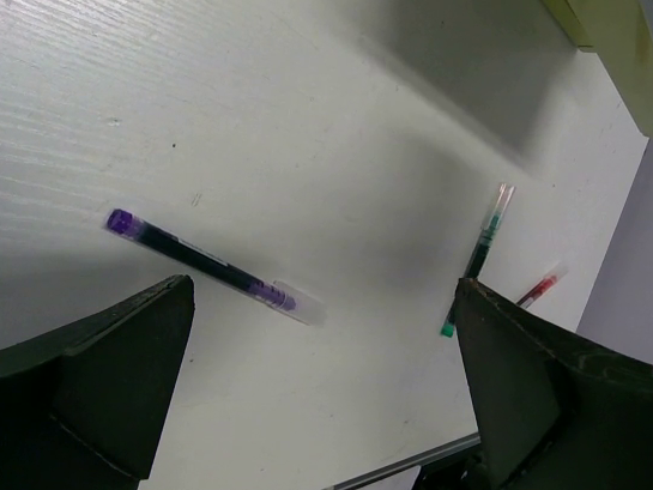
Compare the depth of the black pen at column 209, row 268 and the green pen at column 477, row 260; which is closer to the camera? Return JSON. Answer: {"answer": "black pen"}
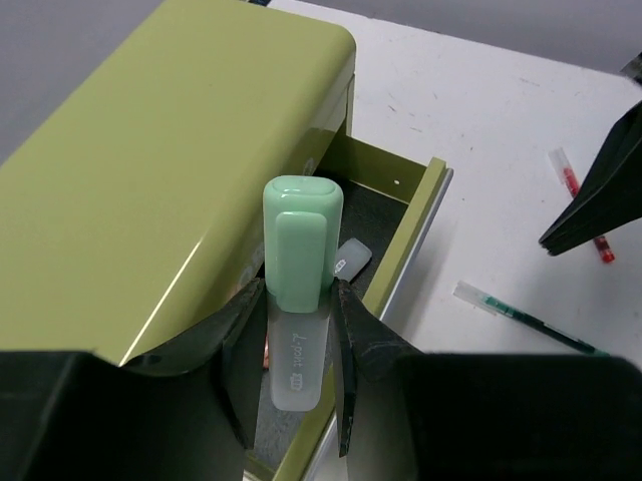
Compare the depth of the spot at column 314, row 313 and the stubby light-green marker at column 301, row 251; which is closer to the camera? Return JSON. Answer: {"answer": "stubby light-green marker at column 301, row 251"}
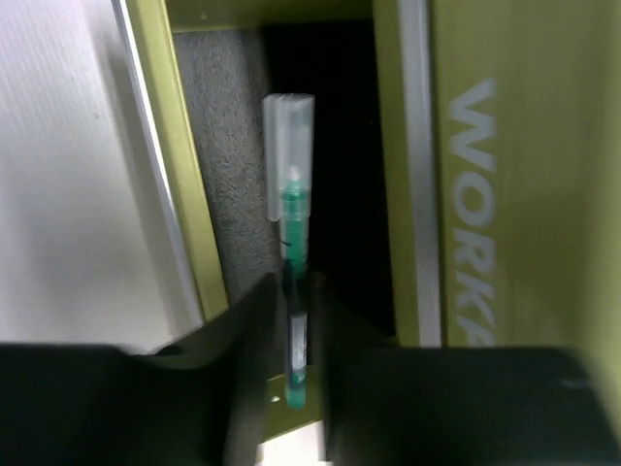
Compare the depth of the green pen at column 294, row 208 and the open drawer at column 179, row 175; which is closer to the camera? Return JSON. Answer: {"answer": "green pen"}
